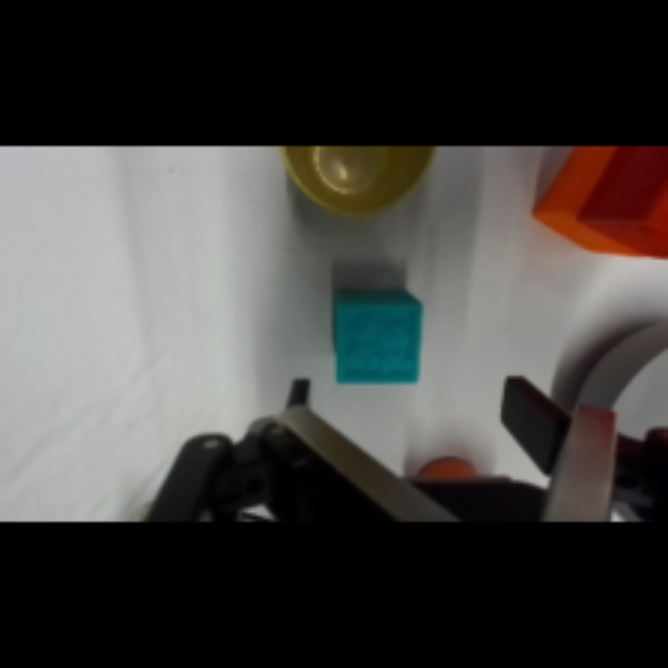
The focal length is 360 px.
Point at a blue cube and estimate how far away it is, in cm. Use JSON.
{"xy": [380, 335], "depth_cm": 23.4}
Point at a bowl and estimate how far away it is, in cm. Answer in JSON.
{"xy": [341, 180], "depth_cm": 25.2}
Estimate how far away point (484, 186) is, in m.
0.259
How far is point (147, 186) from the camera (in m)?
0.254
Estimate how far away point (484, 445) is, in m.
0.314
